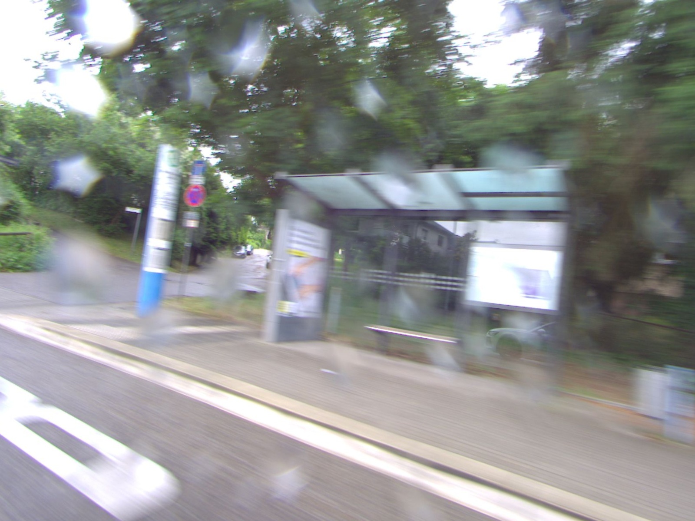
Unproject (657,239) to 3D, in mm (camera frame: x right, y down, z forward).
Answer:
(7945, -522, 10584)

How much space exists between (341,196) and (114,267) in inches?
545

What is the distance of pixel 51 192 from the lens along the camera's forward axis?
29409mm

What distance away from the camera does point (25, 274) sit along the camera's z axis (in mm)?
13124

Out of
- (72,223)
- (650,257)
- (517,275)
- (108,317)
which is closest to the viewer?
(517,275)

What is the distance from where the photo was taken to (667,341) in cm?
951

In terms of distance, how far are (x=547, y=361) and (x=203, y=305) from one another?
27.3 ft

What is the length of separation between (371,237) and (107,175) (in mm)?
14089

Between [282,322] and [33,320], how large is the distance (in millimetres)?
3771

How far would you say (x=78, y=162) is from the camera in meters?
21.4

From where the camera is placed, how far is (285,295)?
25.4ft

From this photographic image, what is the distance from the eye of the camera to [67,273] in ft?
48.5

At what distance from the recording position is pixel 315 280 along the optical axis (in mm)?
8506

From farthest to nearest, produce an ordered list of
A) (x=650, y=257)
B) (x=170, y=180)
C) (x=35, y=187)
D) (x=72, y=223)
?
1. (x=35, y=187)
2. (x=72, y=223)
3. (x=650, y=257)
4. (x=170, y=180)

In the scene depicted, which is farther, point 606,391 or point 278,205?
point 278,205

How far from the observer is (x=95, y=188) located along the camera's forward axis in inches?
941

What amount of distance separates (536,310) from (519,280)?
1.76ft

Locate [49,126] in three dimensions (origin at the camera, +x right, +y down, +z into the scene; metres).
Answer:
(-14.39, -6.22, 21.80)

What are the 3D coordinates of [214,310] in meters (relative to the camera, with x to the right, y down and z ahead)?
(-3.31, 1.21, 10.89)

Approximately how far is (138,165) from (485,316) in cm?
1762

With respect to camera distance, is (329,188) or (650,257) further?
(650,257)

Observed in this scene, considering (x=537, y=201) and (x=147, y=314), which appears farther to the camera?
(x=147, y=314)

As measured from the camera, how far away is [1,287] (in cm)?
1067
